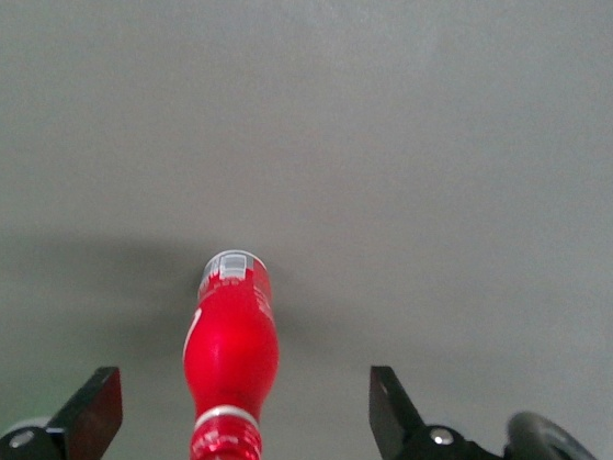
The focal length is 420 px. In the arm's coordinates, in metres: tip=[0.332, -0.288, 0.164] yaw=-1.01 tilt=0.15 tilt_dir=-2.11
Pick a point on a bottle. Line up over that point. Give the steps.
Bottle: pixel (231, 346)
Going straight down, the gripper lands at: (239, 241)
Error right in the picture ≈ -0.004 m
Error up in the picture ≈ -0.013 m
Picture right, in the arm's axes = (cos(yaw), sin(yaw)) = (cos(-1.01), sin(-1.01)) = (0.532, -0.847)
Picture up, in the arm's axes = (-sin(yaw), cos(yaw)) = (0.847, 0.532)
Move = error right · picture right + error up · picture up = -0.004 · (0.532, -0.847) + (-0.013) · (0.847, 0.532) = (-0.013, -0.004) m
Target = tip + move = (0.332, -0.288) + (-0.013, -0.004) = (0.319, -0.292) m
Length of the move = √((-0.013)² + (-0.004)²) = 0.014 m
Lined up to begin with (within 0.02 m)? 0.014 < 0.02, so yes
